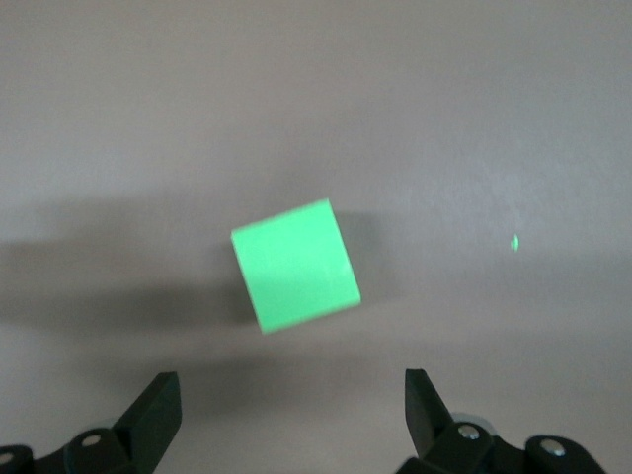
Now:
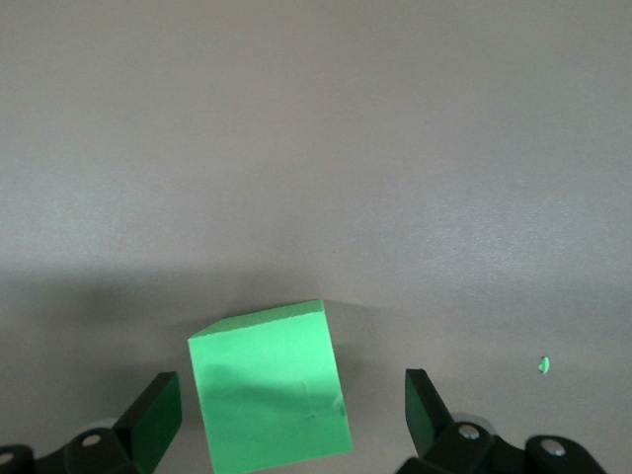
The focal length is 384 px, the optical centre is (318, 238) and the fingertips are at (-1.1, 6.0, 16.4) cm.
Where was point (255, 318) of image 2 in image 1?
[278, 215]
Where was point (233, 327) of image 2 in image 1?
[263, 222]
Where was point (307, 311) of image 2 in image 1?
[318, 205]
